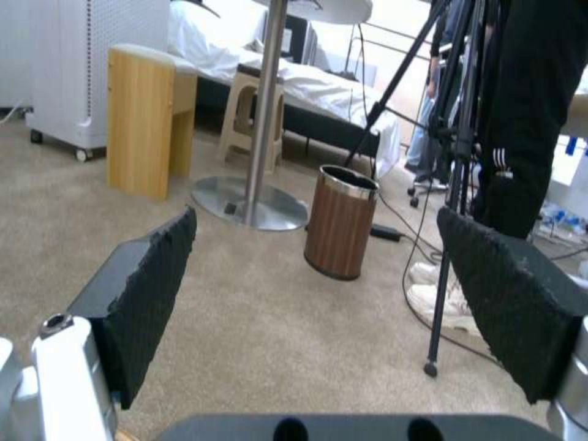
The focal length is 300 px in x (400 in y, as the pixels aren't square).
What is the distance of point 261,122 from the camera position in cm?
134.0

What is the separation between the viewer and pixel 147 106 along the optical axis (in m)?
1.138

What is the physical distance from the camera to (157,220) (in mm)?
1083

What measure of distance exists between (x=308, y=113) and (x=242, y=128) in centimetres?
59.7

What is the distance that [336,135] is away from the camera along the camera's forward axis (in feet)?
7.895

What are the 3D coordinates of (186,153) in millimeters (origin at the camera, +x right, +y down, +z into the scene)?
(-550, -259, 1518)

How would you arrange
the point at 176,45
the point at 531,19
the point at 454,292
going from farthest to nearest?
1. the point at 176,45
2. the point at 454,292
3. the point at 531,19

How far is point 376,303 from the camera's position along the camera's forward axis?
99.3 centimetres

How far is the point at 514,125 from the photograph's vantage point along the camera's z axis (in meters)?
0.845

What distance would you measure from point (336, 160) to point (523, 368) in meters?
3.053

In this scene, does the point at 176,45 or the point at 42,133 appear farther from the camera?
the point at 176,45

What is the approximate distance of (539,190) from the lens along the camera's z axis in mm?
835

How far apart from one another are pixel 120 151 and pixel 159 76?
280 mm

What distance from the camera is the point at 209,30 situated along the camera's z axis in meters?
2.371

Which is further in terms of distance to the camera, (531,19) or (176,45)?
(176,45)

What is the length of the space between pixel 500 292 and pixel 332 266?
0.964 metres

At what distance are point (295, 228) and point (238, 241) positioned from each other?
12.27 inches

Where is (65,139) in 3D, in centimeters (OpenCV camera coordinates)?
(-103.8, -27.8, 133.8)

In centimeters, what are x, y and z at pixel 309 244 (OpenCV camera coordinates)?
(5.5, 6.7, 110.8)

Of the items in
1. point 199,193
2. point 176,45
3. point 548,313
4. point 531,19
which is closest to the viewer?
point 548,313

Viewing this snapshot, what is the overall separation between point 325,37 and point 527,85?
486.0 cm

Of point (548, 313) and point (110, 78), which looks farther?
point (110, 78)

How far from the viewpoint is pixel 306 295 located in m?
0.930
